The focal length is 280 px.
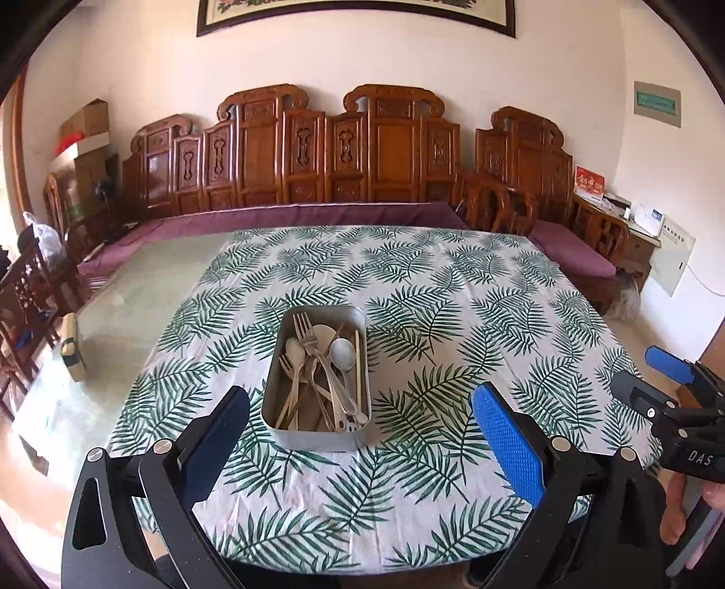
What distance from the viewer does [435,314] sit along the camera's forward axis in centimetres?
49.7

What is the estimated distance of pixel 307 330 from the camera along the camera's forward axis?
0.409 m

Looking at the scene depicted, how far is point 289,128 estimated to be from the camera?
1.194 metres

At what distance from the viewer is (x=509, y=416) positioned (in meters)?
0.087

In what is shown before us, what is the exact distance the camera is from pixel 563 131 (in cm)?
112.8

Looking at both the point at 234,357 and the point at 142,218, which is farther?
the point at 142,218

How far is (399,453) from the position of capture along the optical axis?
0.296 metres

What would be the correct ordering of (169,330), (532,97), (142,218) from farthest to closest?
(142,218)
(532,97)
(169,330)

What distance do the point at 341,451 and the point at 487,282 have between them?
1.583 feet

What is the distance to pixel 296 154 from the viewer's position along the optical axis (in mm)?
1257

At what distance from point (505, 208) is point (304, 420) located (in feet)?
3.024

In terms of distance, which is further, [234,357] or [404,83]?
[404,83]

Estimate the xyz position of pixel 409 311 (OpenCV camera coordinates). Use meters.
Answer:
(0.087, 0.006, 0.500)

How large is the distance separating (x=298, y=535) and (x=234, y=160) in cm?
160.0

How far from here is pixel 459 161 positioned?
127.4cm

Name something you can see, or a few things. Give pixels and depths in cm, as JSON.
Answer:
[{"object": "tabletop", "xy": [453, 521], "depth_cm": 22.4}, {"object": "utensils", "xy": [331, 373], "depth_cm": 35.3}, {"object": "metal tray", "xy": [317, 435], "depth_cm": 26.5}]

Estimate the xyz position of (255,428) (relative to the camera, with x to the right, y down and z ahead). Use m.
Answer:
(-0.135, 0.153, 0.313)

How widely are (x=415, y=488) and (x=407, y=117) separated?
150.7cm
